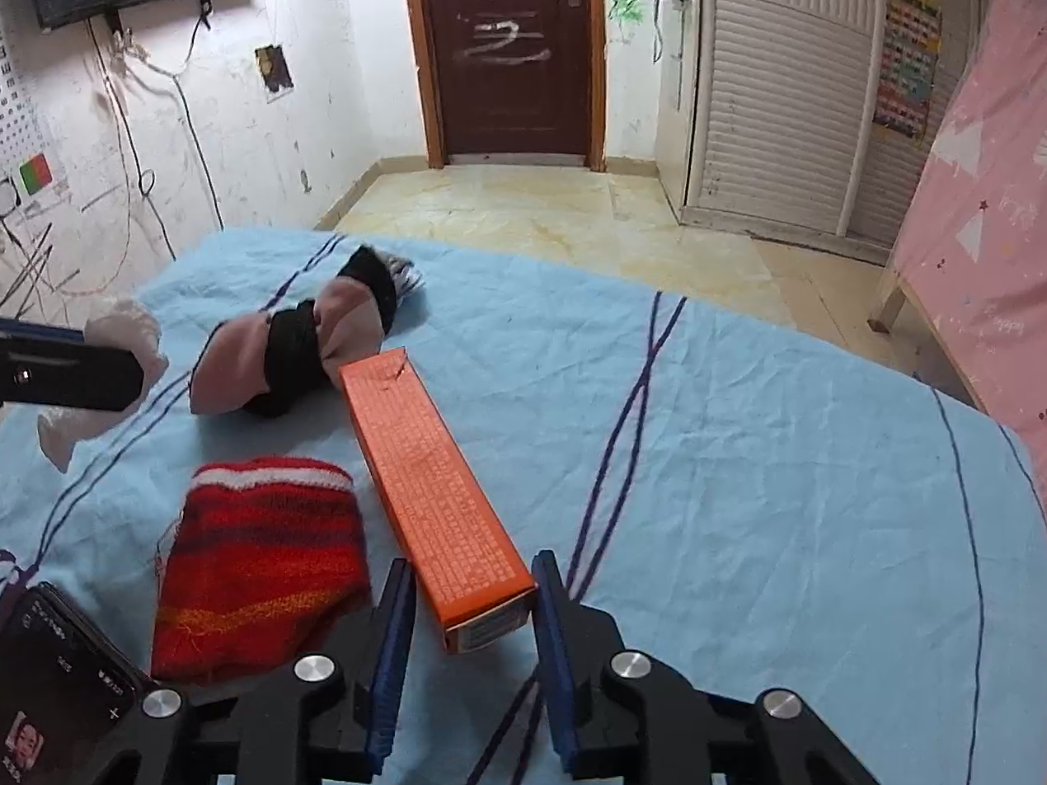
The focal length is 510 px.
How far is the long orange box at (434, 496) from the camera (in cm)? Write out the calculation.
True span ≈ 2.4 cm
Edges: (388, 517), (476, 478)
Span in pixels = sqrt((476 - 388)^2 + (517 - 478)^2) = 96 px
Depth = focal length * true span / span in pixels = 510 * 2.4 / 96 = 12.8 cm
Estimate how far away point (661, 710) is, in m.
0.065
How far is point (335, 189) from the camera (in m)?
1.984
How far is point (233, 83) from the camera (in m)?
1.150
